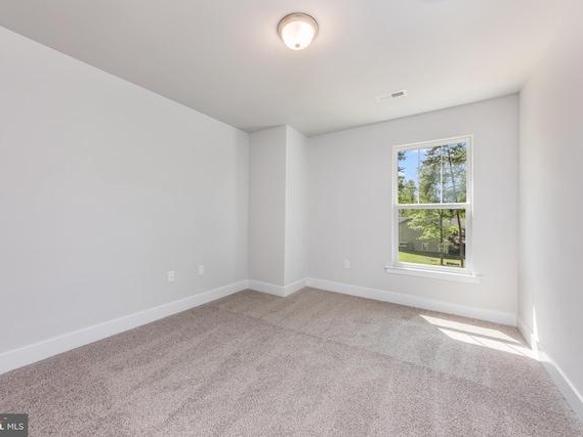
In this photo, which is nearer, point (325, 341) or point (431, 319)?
point (325, 341)

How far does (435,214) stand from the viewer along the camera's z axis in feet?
11.0

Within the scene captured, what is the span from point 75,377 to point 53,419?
435 millimetres

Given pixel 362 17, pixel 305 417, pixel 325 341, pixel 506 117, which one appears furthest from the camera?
pixel 506 117

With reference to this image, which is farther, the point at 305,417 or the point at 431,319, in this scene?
the point at 431,319

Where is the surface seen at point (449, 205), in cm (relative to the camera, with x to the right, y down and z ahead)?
(197, -17, 324)

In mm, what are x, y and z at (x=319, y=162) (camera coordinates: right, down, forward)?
(447, -921, 4190)

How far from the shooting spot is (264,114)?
11.0 feet

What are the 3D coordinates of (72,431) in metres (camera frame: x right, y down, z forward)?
(-1.17, 1.13, 1.32)

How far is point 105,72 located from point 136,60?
0.44 metres

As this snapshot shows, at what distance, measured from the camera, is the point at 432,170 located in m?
3.40

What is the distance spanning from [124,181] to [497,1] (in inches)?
128

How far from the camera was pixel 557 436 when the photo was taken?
1394 millimetres

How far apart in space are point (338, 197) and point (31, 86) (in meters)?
3.52

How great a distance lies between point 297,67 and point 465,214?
2589mm

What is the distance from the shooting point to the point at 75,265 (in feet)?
7.14

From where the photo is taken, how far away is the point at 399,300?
348cm

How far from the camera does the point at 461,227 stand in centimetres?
320

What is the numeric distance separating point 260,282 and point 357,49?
3.17 meters

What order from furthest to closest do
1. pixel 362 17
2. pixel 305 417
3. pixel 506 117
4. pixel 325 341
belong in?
pixel 506 117 > pixel 325 341 > pixel 362 17 > pixel 305 417

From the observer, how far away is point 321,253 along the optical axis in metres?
4.16

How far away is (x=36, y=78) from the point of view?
77.7 inches
